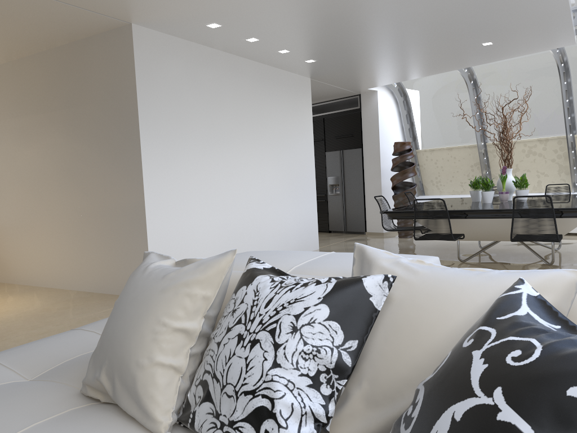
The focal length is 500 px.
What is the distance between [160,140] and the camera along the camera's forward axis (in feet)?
18.1

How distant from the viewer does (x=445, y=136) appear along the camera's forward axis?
33.6ft

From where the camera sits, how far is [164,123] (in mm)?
5562

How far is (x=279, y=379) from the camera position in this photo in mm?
1181

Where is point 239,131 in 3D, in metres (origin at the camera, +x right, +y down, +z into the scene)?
(-0.66, -1.14, 6.73)

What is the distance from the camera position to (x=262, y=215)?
23.6 feet

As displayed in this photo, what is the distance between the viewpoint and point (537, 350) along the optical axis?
0.80 meters

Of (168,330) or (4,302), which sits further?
(4,302)

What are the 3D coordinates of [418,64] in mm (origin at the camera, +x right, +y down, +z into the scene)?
(2043, -2378, 7825)

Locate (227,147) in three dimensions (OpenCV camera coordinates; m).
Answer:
(-0.80, -0.90, 6.51)

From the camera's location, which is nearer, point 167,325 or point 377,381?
point 377,381

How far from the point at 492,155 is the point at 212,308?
924 centimetres

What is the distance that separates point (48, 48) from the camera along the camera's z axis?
232 inches

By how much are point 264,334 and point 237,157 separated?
557 centimetres

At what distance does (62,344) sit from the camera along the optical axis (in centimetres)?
226

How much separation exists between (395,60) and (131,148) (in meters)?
4.23

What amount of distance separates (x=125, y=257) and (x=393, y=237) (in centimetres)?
565

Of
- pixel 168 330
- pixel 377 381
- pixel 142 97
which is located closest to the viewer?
pixel 377 381

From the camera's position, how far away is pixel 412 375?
116 centimetres

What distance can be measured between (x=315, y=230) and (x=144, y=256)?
6.63 metres

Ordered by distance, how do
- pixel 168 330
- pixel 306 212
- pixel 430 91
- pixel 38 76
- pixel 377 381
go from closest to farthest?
pixel 377 381
pixel 168 330
pixel 38 76
pixel 306 212
pixel 430 91

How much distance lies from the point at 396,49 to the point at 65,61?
4245 mm

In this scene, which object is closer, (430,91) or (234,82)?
(234,82)
